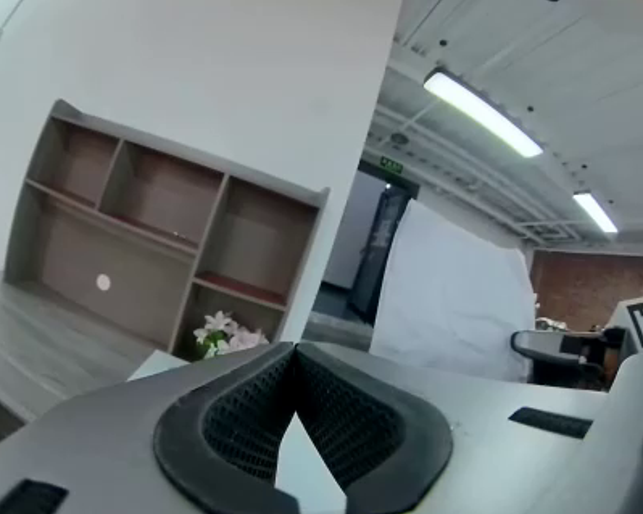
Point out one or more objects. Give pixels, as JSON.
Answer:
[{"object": "sheet", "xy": [460, 297]}]

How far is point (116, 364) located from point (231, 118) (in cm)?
78.0

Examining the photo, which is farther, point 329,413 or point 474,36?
point 474,36

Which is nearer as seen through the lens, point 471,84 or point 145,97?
point 145,97

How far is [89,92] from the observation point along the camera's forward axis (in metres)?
0.501

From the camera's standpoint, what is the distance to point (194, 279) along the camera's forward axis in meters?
0.546

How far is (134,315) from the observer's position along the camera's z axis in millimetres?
629

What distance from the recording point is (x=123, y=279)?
23.97 inches

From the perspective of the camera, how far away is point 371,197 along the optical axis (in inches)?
162.88

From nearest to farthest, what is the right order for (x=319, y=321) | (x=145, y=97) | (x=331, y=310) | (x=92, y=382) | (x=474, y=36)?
(x=92, y=382) → (x=145, y=97) → (x=474, y=36) → (x=319, y=321) → (x=331, y=310)

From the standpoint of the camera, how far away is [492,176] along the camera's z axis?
9.476ft

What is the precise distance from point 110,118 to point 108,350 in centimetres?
73.1

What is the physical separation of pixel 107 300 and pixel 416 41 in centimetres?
242.8

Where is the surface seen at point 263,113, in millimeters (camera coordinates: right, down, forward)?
(-175, -452, 668)

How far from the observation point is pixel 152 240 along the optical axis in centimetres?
60.8

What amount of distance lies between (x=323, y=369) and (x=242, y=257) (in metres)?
0.643

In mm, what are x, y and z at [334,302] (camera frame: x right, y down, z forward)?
(218, 750, 4060)

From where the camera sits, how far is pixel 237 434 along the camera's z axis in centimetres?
7.3
